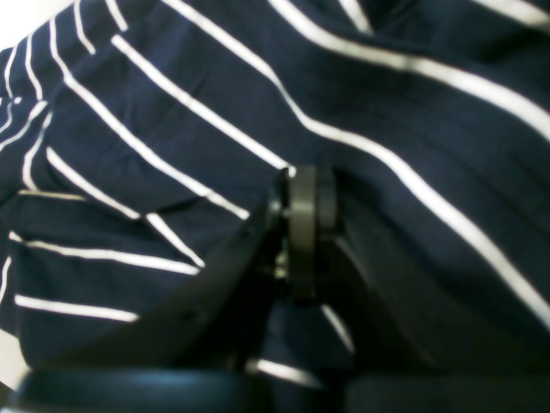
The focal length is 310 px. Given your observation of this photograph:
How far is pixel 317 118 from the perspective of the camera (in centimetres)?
10.6

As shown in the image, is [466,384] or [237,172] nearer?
[466,384]

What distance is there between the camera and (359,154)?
0.324ft

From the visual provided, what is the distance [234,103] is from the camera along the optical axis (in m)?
0.125

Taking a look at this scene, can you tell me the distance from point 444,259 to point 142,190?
0.118m

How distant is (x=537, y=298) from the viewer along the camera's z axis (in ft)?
0.267

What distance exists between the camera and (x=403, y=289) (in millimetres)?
62

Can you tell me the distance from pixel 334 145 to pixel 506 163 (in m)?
0.052

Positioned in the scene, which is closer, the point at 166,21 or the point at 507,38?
the point at 507,38

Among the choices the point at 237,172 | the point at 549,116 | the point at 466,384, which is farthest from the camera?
the point at 237,172

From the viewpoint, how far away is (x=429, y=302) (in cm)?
5.8

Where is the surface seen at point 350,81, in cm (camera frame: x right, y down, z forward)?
(2.5, -4.1, 10.0)

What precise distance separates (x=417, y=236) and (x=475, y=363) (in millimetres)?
46

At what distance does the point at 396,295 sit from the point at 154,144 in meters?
0.118

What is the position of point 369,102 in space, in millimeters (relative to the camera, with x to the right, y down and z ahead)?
(31, -34, 98)

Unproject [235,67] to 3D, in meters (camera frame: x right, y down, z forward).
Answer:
(-0.015, -0.054, 0.125)

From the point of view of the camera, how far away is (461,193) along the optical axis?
0.087 m

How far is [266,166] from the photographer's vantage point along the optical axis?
0.389ft

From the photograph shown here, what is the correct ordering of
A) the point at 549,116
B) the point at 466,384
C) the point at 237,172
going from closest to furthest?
the point at 466,384 < the point at 549,116 < the point at 237,172

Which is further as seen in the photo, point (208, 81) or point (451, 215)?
point (208, 81)

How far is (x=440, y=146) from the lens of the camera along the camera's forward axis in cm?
9.2

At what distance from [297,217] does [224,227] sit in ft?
0.149

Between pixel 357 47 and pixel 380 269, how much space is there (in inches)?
2.88
